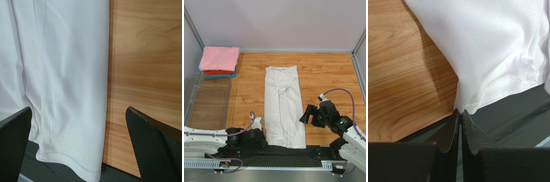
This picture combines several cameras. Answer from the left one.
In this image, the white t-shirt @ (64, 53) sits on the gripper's left.
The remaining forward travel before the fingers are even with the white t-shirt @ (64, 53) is 9 cm.
